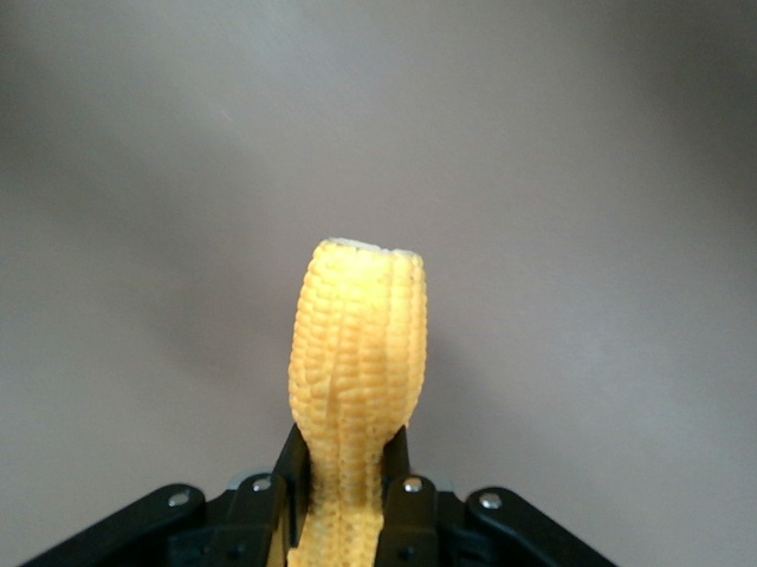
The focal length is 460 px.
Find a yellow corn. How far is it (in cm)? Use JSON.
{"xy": [358, 345], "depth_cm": 13.4}
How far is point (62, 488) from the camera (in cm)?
34.5
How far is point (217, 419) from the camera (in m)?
0.34
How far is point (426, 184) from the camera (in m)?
0.31
